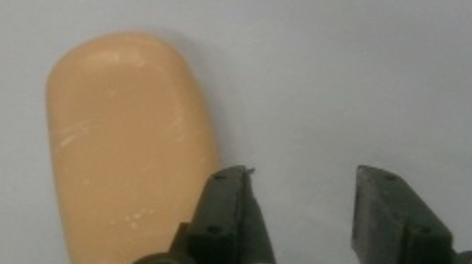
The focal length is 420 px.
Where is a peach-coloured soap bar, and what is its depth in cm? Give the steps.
Pixel: (134, 149)
Opposite edges: (55, 176), (213, 145)
Apparent size = √((213 − 55)² + (176 − 145)²) = 161 px
Physical size ≈ 5.6 cm
Distance = focal length × physical size / apparent size = 420 × 5.6 / 161 = 14.6 cm
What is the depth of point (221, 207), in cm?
8.6
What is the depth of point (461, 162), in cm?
15.1
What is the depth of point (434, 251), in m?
0.072
